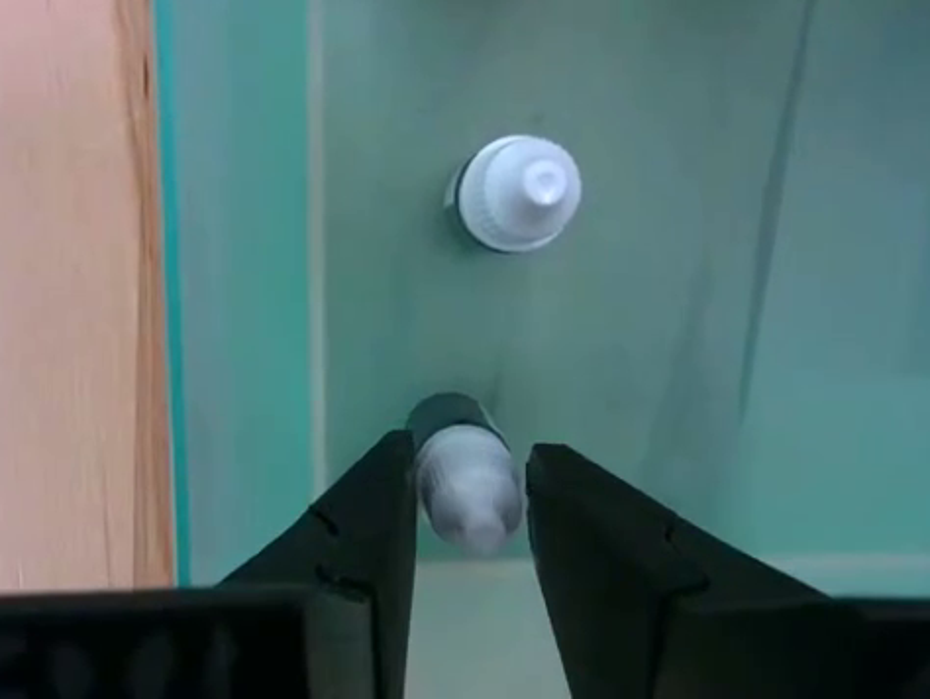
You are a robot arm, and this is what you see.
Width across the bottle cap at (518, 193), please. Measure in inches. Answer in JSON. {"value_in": 0.7}
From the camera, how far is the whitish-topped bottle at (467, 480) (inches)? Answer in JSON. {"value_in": 4.0}
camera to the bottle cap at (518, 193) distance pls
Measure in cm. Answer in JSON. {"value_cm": 8.7}
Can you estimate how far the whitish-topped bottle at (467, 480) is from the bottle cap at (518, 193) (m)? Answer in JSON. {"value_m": 0.045}
